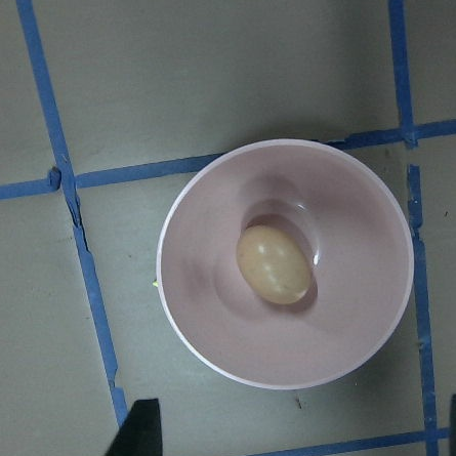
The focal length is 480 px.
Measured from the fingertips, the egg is 15.3 cm away.
